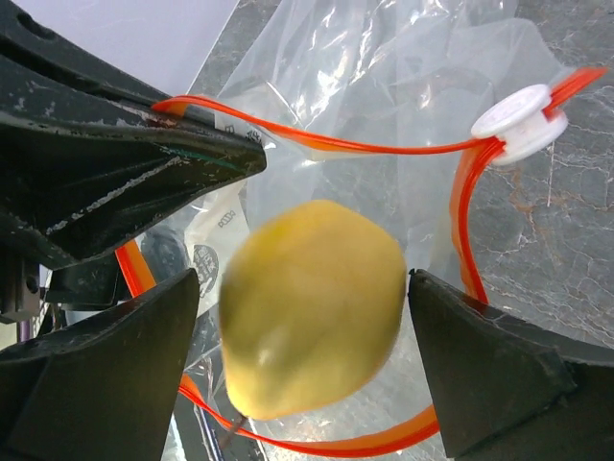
**Question:** Would you mind estimating how wide the yellow fruit near column 312, row 293 is? Give it in cm. Digits only.
**Answer:** 6.6

